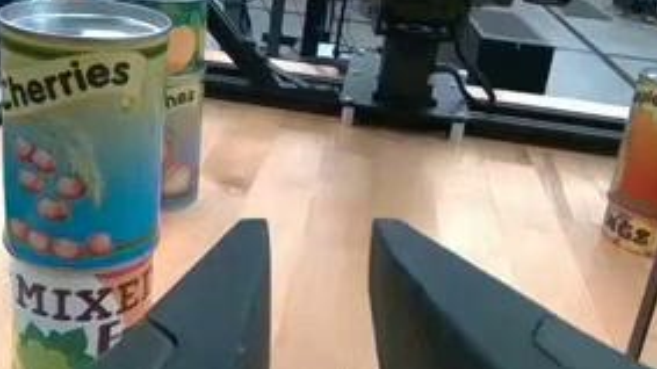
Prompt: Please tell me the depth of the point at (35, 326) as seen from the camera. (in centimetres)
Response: It's about 31.1 centimetres away.

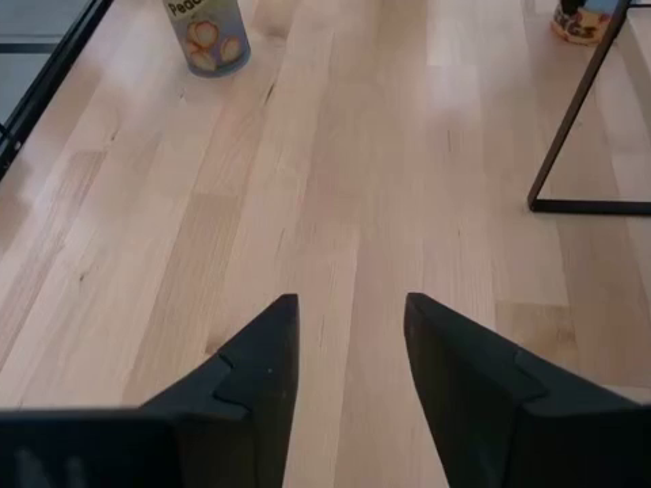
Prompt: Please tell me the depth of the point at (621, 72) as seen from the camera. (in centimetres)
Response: It's about 39.1 centimetres away.

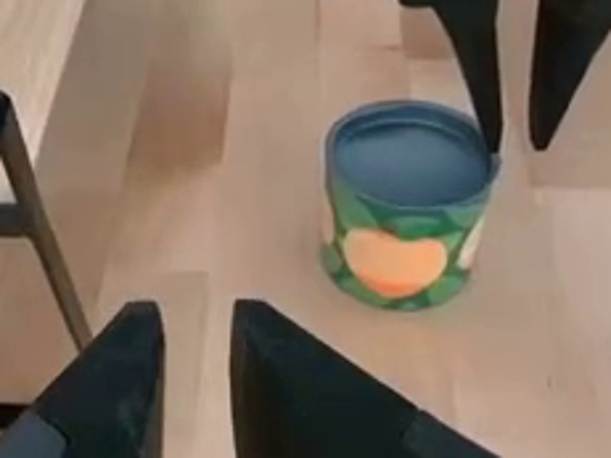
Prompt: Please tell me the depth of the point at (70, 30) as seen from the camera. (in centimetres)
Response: It's about 24.7 centimetres away.

